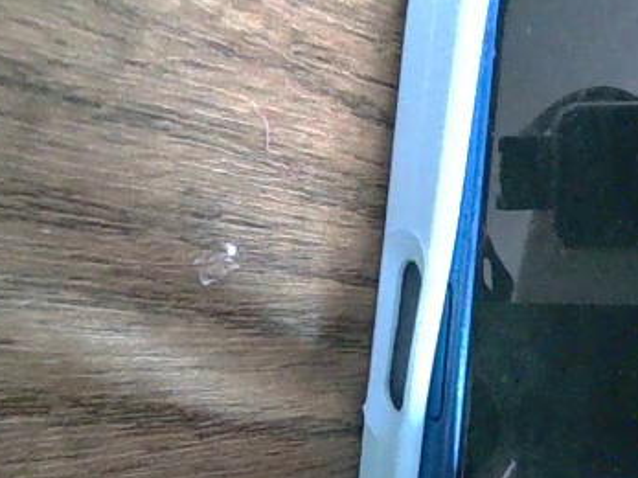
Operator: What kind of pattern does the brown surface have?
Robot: It has a streaky wood-grain pattern of lighter and darker brown lines.
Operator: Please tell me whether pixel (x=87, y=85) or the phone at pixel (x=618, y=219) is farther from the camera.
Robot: The phone at pixel (x=618, y=219) sits farther back.
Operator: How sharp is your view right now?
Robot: Somewhat soft and grainy.
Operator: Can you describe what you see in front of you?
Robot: I see a brown wood-grain surface with a tiny clear fragment and a thin pale fibre lying on it. On the right is part of what looks like a phone or similar device, with a glossy dark screen, a blue edge and a pale case that has an elongated slot in it. The screen shows dark reflections.
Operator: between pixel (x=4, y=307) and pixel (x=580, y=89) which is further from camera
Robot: That's pixel (x=580, y=89).
